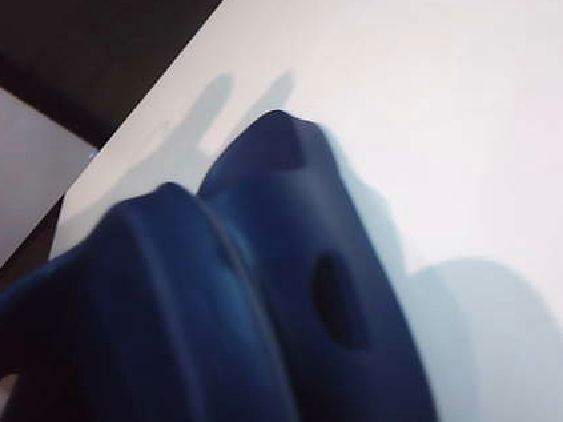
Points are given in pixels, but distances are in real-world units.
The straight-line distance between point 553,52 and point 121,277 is 18 centimetres.
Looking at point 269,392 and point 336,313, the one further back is point 336,313.
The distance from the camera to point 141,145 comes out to 62 centimetres.
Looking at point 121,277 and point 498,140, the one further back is point 498,140.
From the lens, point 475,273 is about 20 centimetres away.
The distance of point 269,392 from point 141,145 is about 55 centimetres.
